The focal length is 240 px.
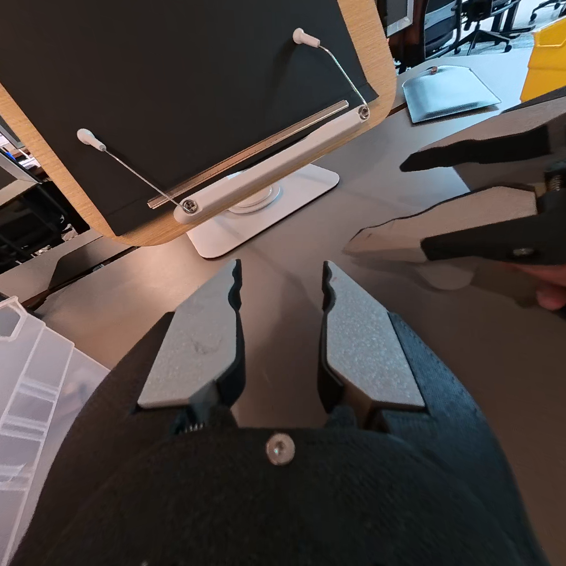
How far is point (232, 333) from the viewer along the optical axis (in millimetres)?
83

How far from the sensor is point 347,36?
9.21 inches

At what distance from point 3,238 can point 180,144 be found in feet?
1.93

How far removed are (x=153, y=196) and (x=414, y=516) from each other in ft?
0.78

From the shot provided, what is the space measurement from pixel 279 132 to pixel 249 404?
9.37 inches

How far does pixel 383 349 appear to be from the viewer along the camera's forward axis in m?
0.08

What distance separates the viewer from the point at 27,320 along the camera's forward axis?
0.16m

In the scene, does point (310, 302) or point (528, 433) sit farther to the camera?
point (310, 302)

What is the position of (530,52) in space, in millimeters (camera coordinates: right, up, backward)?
(465, 434, -447)

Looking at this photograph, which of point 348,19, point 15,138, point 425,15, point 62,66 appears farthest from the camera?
point 425,15

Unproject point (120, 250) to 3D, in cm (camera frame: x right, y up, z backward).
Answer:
(-26.5, 5.3, -38.6)

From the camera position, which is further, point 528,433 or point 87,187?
point 87,187

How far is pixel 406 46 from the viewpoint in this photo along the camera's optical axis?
1966 mm

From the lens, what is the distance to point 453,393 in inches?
2.54

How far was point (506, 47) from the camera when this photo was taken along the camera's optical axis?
102.25 inches

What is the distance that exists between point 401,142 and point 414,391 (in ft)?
1.33

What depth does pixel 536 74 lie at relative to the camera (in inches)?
8.61

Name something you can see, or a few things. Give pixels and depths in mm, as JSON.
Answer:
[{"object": "matte grey-brown table", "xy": [306, 242], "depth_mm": 272}, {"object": "book stand", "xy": [372, 46], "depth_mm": 244}, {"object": "translucent plastic organiser box", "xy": [27, 383], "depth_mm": 144}, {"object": "white ledge bar", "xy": [275, 165], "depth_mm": 211}]
